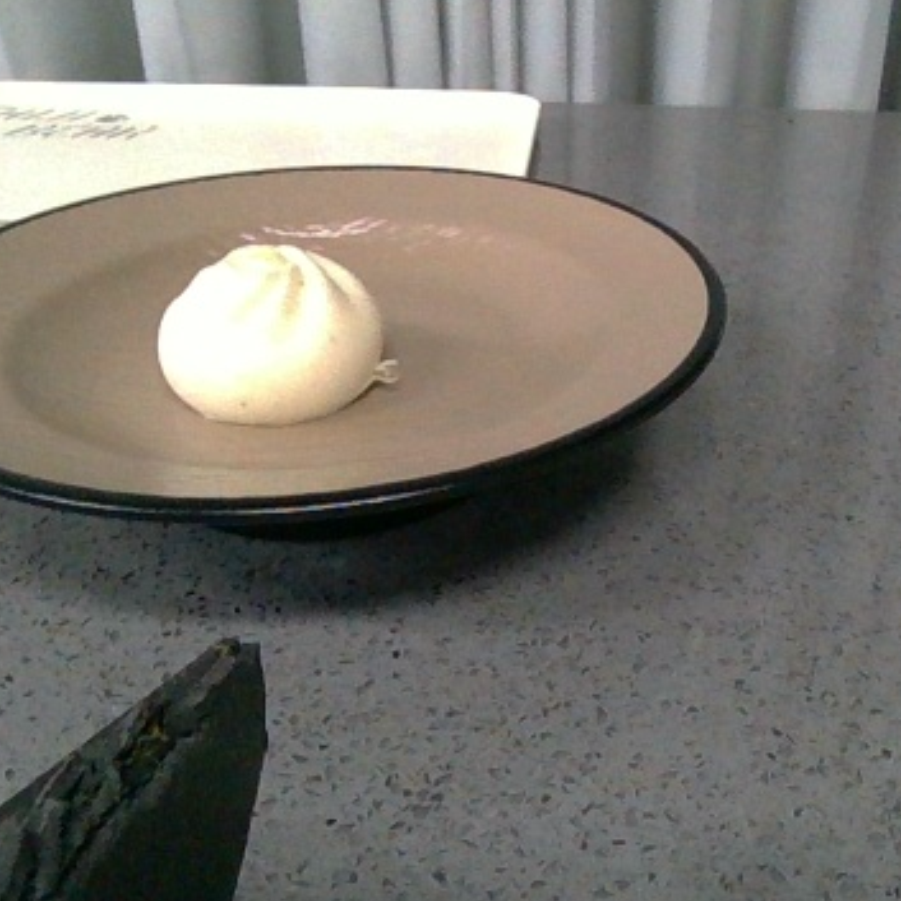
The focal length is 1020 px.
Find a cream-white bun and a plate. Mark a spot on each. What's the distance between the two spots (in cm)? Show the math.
Cream-white bun: at (274, 335), depth ≈ 25.0 cm
Plate: at (552, 315), depth ≈ 31.3 cm
Offset across the image ≈ 6.8 cm
Depth offset = 31.3 - 25.0 = 6.3 cm
Distance = √(offset across the image² + depth offset²) = √(6.8² + 6.3²) = 9.3 cm
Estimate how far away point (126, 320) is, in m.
0.30
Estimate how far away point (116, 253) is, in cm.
31.8
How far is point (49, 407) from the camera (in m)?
0.25
